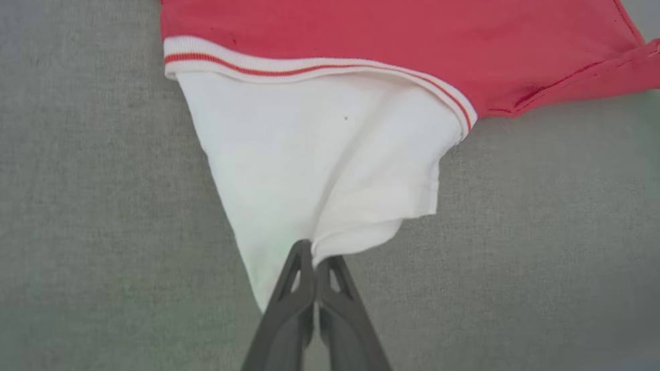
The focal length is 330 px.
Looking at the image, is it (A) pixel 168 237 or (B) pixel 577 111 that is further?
(B) pixel 577 111

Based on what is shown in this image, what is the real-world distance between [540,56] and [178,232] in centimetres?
28.8

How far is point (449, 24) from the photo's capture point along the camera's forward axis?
0.243m

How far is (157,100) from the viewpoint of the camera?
17.3 centimetres

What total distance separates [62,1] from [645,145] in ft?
1.452

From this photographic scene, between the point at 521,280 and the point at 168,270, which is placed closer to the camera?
the point at 168,270

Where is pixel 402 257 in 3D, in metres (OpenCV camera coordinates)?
(0.044, 0.044, 0.197)

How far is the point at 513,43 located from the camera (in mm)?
261

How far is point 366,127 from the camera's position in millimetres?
176

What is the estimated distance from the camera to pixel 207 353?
157mm

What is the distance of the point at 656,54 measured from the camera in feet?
0.888

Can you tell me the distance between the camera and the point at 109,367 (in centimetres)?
14.3

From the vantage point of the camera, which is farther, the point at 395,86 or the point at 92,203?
the point at 395,86

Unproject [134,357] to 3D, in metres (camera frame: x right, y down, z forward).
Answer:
(-0.094, 0.083, 0.147)

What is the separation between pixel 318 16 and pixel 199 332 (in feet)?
0.635

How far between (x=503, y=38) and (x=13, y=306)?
342mm

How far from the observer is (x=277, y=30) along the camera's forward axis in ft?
0.645

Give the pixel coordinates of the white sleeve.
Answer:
(321,157)
